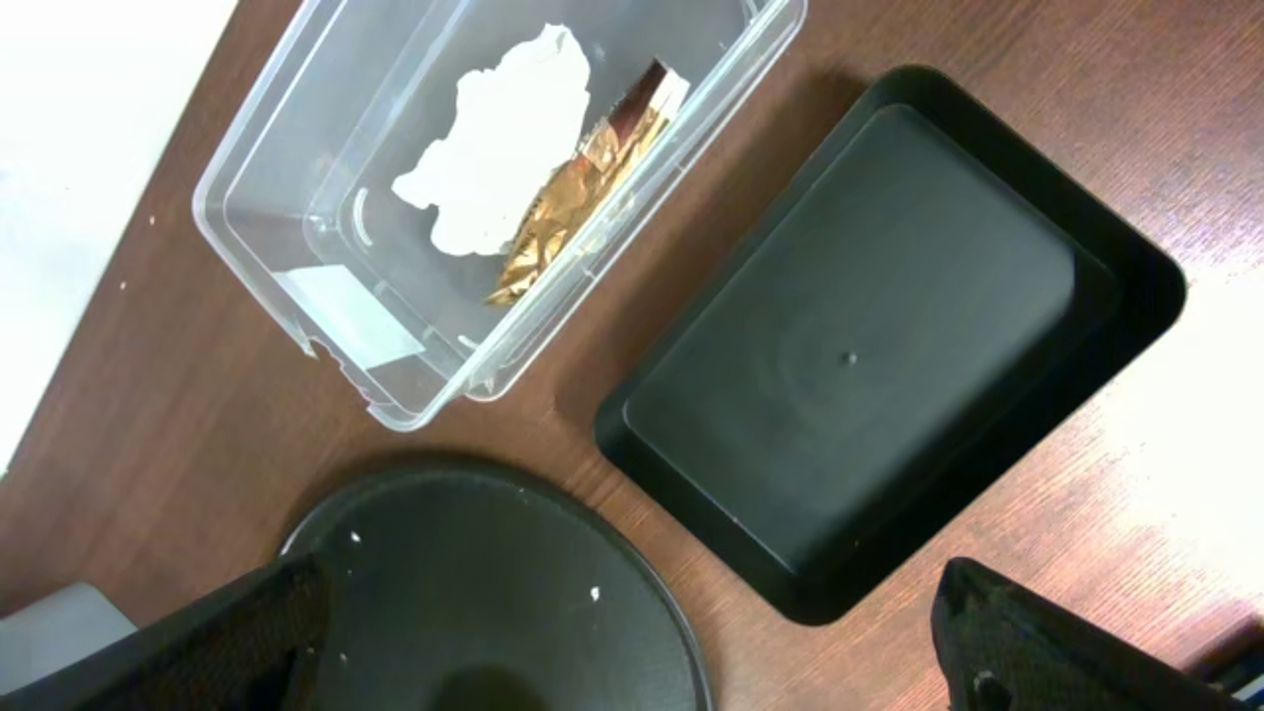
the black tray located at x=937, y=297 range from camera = 36 centimetres
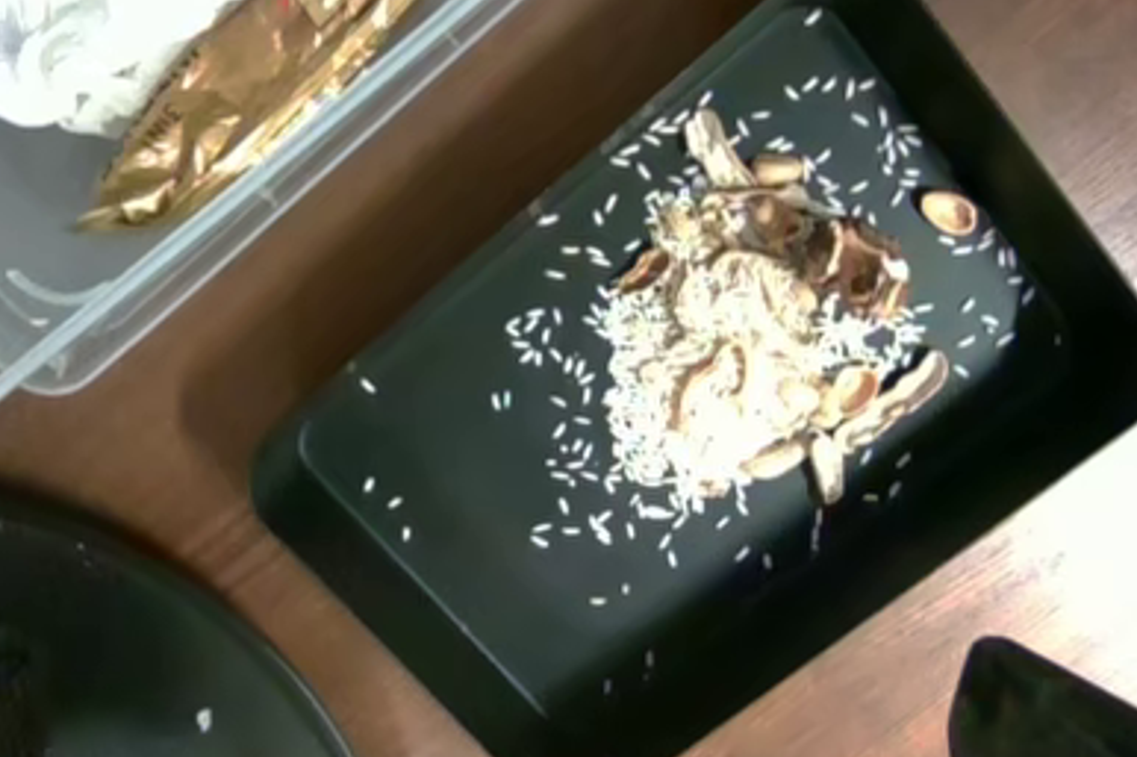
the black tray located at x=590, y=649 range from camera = 38 centimetres
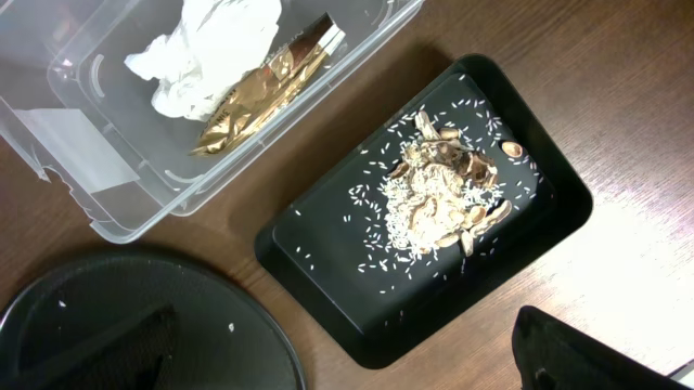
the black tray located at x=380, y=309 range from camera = 38 centimetres
